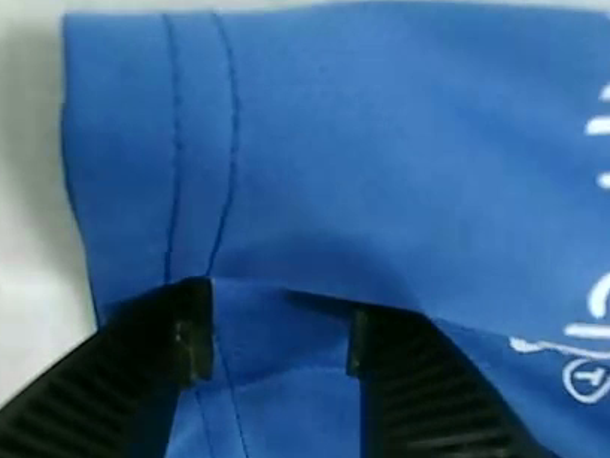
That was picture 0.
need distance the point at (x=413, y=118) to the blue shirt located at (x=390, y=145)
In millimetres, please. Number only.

5

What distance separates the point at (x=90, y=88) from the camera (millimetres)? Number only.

97

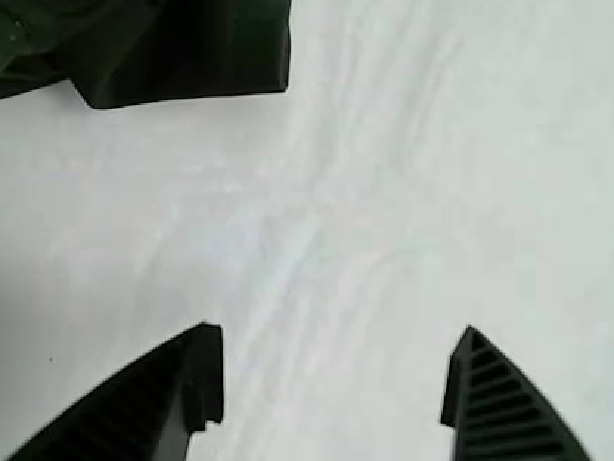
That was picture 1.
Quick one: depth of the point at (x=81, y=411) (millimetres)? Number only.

101

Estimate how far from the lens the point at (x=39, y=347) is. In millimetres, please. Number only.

190

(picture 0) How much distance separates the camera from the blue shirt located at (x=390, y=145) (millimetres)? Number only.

108

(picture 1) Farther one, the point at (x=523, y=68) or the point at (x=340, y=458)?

point at (x=340, y=458)

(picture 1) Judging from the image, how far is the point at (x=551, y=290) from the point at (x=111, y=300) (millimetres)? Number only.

125

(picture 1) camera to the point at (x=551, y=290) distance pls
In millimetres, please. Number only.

194

